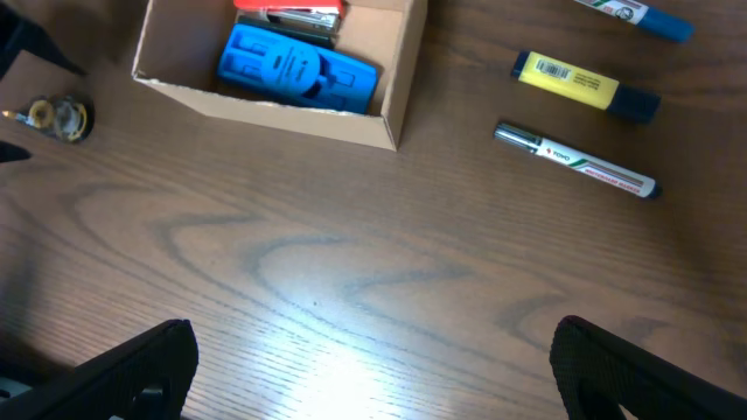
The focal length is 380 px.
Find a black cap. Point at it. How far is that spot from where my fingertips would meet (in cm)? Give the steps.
Where the fingertips would meet: at (369, 347), depth ≈ 9.5 cm
Black cap: at (634, 105), depth ≈ 30.1 cm
Ahead = object depth - fingertip depth = 30.1 - 9.5 = 20.6 cm
Right of the fingertips ≈ 21.2 cm
Down from the fingertips ≈ -11.7 cm
Straight-line distance = √(ahead² + right² + down²) = √(20.6² + 21.2² + (-11.7)²) = 31.8 cm
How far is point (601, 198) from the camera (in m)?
0.316
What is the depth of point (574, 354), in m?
0.083
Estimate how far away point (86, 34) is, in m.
0.394
